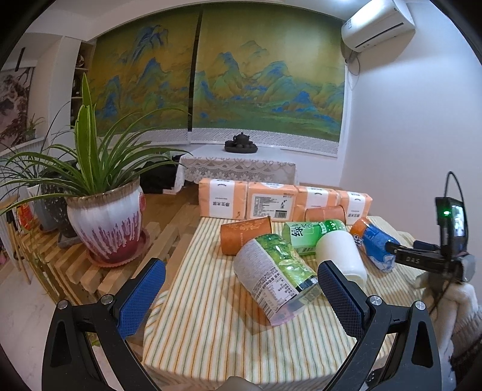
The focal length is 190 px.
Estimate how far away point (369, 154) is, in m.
1.264
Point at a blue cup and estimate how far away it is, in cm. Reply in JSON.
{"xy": [374, 244], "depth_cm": 29.5}
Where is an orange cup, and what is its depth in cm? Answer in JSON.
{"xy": [244, 235], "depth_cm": 29.9}
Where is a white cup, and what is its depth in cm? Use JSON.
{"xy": [340, 253], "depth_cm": 23.7}
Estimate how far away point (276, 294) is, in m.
0.176
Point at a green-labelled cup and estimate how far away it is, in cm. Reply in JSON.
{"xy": [274, 277], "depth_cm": 18.9}
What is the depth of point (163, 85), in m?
1.461
